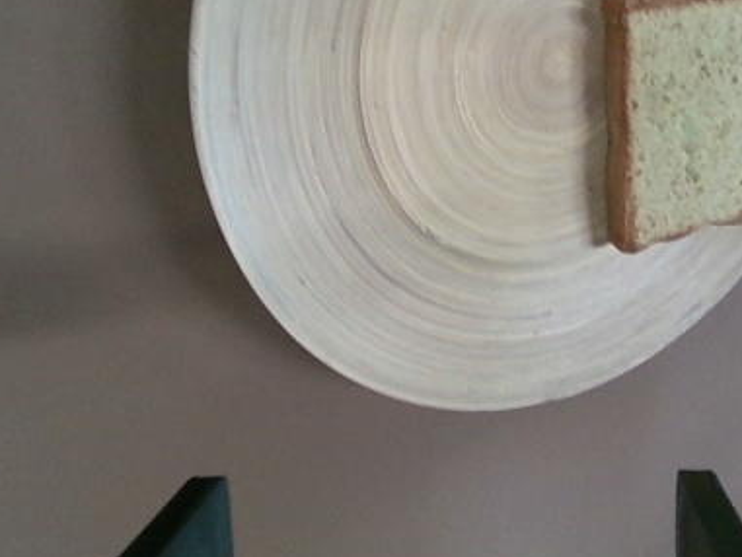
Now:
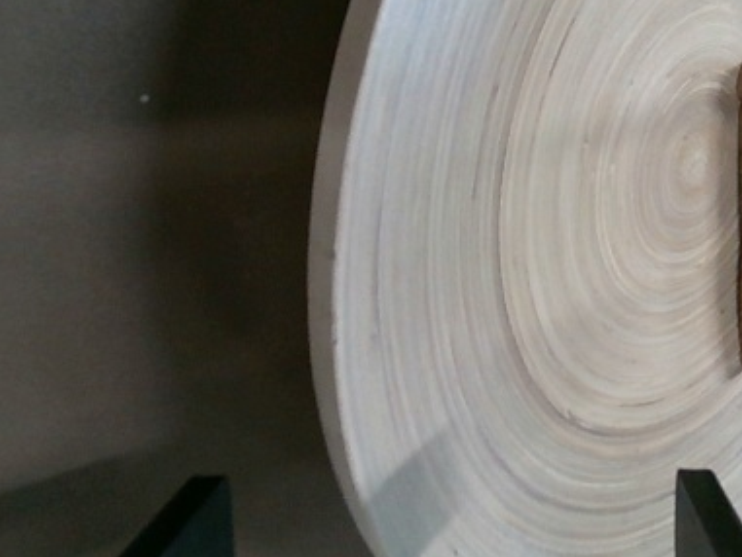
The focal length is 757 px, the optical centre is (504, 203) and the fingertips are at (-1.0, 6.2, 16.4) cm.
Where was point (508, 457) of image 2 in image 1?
[361, 239]
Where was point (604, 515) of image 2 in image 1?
[450, 312]
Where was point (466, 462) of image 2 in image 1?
[320, 229]
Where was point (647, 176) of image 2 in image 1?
[507, 66]
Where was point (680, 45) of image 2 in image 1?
out of view
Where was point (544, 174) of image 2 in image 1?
[403, 46]
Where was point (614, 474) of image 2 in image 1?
[465, 286]
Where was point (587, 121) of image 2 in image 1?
[444, 14]
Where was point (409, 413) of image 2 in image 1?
[266, 176]
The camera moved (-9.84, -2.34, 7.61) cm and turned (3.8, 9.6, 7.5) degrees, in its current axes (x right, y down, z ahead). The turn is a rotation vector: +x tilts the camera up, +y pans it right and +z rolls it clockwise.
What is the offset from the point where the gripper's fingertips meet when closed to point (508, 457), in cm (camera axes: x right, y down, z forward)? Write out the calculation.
In image 1: (361, 239)
Lens distortion: small
Corrected for the turn = (361, 239) rotated by (-3.8, -9.6, -7.5) degrees = (233, 320)
Disparity in x = 233 - 508 = -275 px
Pixels from centre = 233 - 504 = -271 px
Depth = (focal length × move right - pixels from centre × move ahead) / disparity = (757 × (-9.84) - (-271) × 7.61) / (-275) = (-7448.88 - (-2062.31)) / (-275) = -5386.57 / (-275) = 19.6 cm
Right of the camera = (x - centre x) × depth / focal length = (508 - 504) × 19.6 / 757 = 0.1 cm
Down from the camera = (y - centre y) × depth / focal length = (457 - 203) × 19.6 / 757 = 6.6 cm
Offset = (right, down, depth) - fingertips = (0.1, 6.6, 19.6) - (-1.0, 6.2, 16.4) = (1.1, 0.4, 3.2) cm
If I closed now, would that point be between the fingertips? no
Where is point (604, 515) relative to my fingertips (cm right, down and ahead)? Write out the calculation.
In image 1: (450, 312)
Lens distortion: small
Corrected for the turn = (450, 312) rotated by (-3.8, -9.6, -7.5) degrees = (337, 382)
Disparity in x = 337 - 604 = -267 px
Pixels from centre = 337 - 504 = -167 px
Depth = (focal length × move right - pixels from centre × move ahead) / disparity = (757 × (-9.84) - (-167) × 7.61) / (-267) = (-7448.88 - (-1270.87)) / (-267) = -6178.01 / (-267) = 23.1 cm
Right of the camera = (x - centre x) × depth / focal length = (604 - 504) × 23.1 / 757 = 3.1 cm
Down from the camera = (y - centre y) × depth / focal length = (515 - 203) × 23.1 / 757 = 9.5 cm
Offset = (right, down, depth) - fingertips = (3.1, 9.5, 23.1) - (-1.0, 6.2, 16.4) = (4.1, 3.3, 6.7) cm
If I closed now, would that point be between the fingertips? no
